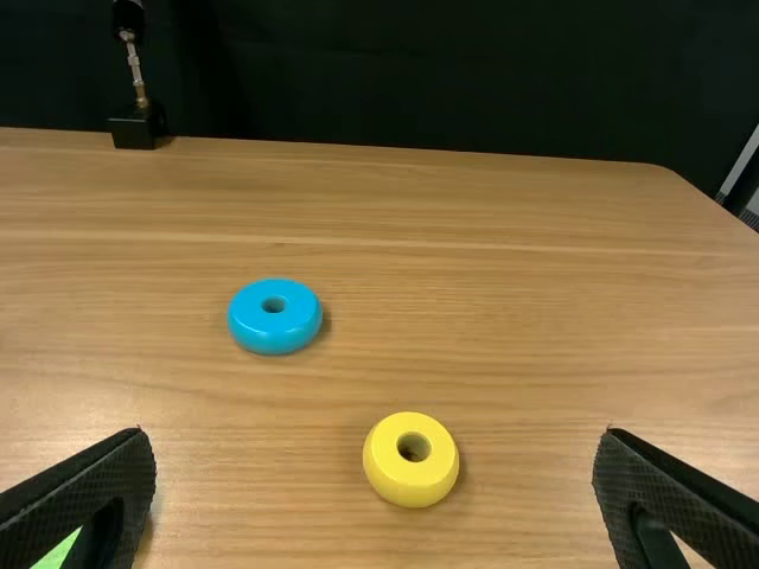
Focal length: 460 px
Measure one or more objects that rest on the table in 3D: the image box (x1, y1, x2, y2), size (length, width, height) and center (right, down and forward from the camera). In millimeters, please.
1. yellow ring: [363, 411, 459, 507], [46, 44, 22], [14, 92, 235] mm
2. blue ring: [228, 279, 323, 354], [58, 56, 21], [-69, 25, 311] mm

